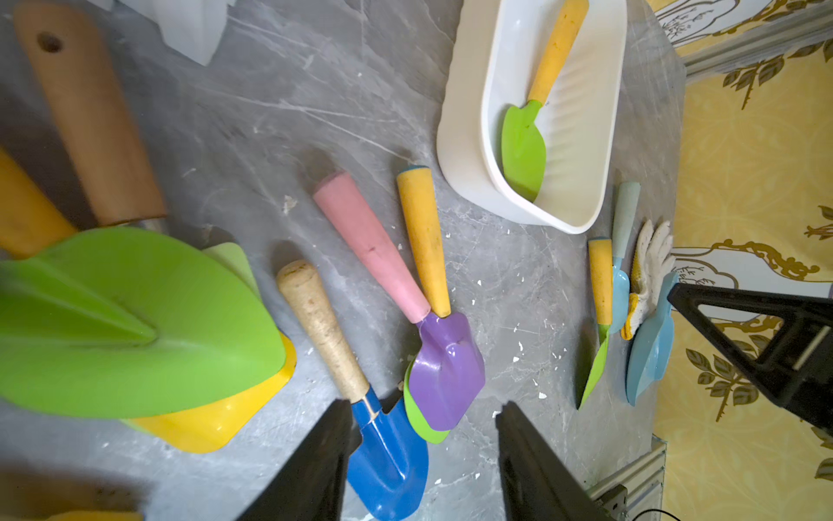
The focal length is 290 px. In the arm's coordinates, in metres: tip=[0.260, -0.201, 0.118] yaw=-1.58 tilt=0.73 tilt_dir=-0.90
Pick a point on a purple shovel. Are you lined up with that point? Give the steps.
Purple shovel: pixel (446, 366)
Spot straight below the gripper: (326, 340)
Error right in the image: about 0.081 m
Error up in the image: about -0.029 m
Image right, in the arm's axes = (cos(yaw), sin(yaw)) = (cos(-1.58), sin(-1.58)) = (-0.009, -1.000)
Image up, in the arm's axes = (-sin(yaw), cos(yaw)) = (1.000, -0.009)
Move = error right * image right + error up * image up = 0.081 * (-0.009, -1.000) + (-0.029) * (1.000, -0.009) = (-0.030, -0.081) m
Goal = tip + move = (0.260, -0.201) + (-0.030, -0.081) = (0.230, -0.282) m
Distance to move = sqrt((-0.030)^2 + (-0.081)^2) = 0.086 m
Lined up (within 0.02 m)? 0.086 >= 0.02, so no
